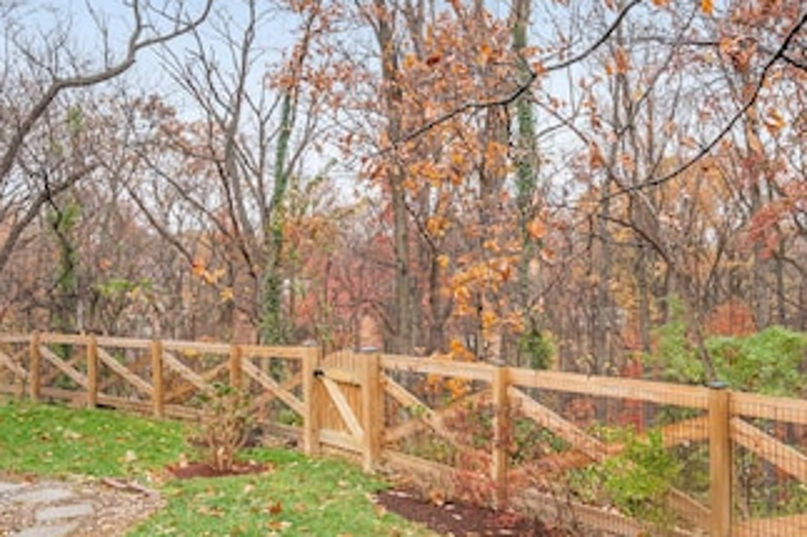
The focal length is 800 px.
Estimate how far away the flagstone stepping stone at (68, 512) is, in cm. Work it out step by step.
Edges: (35, 516), (92, 508)
Real size ≈ 41.2 cm
Size in pixels = sqrt((92 - 35)^2 + (516 - 508)^2) = 58 px
Depth = focal length * real size / size in pixels = 800 * 41.2 / 58 = 568.3 cm
